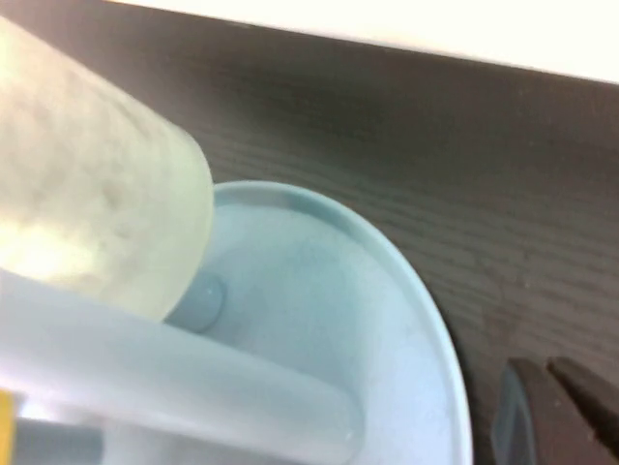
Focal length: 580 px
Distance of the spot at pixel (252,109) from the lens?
roughly 28.3 centimeters
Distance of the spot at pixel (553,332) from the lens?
roughly 18.5 centimeters
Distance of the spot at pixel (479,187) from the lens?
roughly 21.5 centimeters
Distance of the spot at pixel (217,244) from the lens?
roughly 25.2 centimeters
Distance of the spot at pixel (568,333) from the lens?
roughly 18.3 centimeters
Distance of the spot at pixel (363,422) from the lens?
roughly 19.6 centimeters
